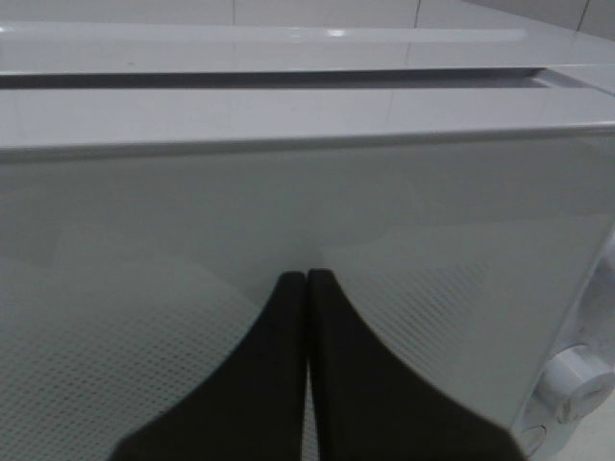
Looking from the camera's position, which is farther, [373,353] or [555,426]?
[555,426]

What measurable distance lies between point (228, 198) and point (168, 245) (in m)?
0.017

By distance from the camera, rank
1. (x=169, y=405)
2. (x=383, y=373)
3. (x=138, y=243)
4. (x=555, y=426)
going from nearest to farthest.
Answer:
(x=383, y=373), (x=138, y=243), (x=169, y=405), (x=555, y=426)

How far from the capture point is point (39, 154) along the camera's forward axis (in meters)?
0.091

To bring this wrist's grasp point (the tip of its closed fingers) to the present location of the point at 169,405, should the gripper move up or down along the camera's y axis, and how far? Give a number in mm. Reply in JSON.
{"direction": "down", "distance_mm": 22}

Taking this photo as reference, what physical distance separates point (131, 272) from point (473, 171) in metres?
0.088

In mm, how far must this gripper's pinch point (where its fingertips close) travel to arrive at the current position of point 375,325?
28

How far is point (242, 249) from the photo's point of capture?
0.114 metres

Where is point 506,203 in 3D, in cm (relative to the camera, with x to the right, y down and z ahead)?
(5.6, -0.2, 13.2)

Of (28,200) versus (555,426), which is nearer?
(28,200)

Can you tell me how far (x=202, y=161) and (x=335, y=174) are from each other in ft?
0.102

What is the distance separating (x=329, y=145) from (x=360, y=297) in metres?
0.048

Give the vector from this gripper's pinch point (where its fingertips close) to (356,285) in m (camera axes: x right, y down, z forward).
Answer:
(0.014, -0.011, 0.010)

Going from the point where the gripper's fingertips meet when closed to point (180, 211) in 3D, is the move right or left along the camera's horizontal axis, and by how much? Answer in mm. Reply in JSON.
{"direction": "left", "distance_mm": 28}

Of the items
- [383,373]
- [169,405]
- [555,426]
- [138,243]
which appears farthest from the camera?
[555,426]

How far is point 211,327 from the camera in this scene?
0.122m

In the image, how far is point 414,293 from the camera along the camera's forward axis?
0.139 m

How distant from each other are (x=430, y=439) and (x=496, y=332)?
0.118 metres

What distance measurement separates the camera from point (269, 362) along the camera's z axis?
0.078 metres

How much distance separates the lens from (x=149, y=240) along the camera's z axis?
10.6 centimetres

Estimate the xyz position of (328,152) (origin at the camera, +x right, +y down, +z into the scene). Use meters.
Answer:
(0.005, -0.013, 0.109)

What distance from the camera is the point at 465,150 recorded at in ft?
0.392

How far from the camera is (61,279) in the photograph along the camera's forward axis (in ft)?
0.342

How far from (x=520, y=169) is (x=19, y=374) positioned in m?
0.135

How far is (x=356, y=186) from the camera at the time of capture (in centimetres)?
11.5

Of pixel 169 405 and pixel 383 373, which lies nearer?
pixel 383 373

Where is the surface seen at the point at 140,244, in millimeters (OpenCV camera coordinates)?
(-37, 8, 106)
